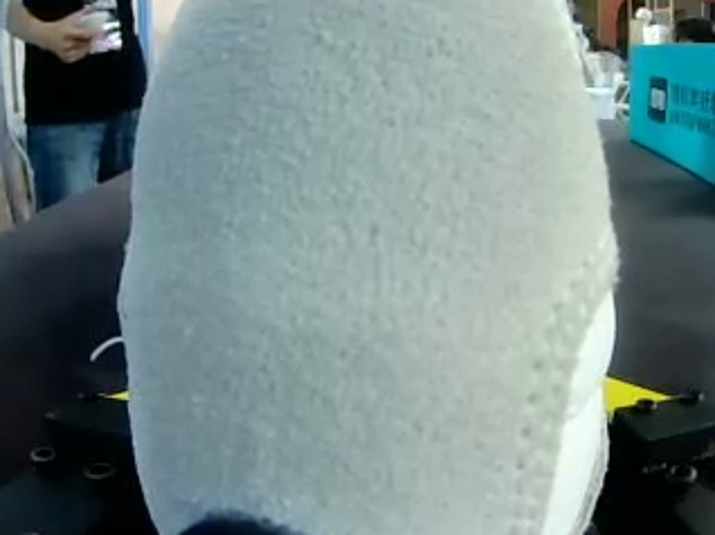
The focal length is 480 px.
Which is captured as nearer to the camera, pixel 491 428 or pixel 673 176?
pixel 491 428

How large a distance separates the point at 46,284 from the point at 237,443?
0.875 ft

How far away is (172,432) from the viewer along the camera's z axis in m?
0.049

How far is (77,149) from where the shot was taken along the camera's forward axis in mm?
934

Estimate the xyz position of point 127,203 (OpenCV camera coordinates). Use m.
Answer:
(-0.211, -0.052, 0.393)

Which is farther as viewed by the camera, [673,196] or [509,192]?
[673,196]

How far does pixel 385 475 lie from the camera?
0.144 feet

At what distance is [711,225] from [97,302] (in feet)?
1.322

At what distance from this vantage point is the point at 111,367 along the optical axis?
0.580 feet

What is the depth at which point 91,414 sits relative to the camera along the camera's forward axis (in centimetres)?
7.7

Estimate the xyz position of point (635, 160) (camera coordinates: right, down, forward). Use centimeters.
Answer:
(31.5, -11.3, 46.1)

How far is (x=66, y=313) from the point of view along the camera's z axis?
21.5cm

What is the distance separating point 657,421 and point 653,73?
579 millimetres

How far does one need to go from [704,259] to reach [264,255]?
28.7 centimetres

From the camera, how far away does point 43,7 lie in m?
0.734

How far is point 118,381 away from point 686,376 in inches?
8.74

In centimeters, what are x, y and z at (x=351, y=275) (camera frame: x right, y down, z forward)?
(-0.1, 0.1, 4.4)

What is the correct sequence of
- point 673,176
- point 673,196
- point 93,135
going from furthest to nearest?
point 93,135 > point 673,176 > point 673,196

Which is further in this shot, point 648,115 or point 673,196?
point 648,115

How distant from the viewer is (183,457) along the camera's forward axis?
0.048 metres

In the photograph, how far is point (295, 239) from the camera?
4.5cm

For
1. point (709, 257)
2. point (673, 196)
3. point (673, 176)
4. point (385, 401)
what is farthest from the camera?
point (673, 176)

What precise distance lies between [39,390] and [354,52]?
0.621 feet
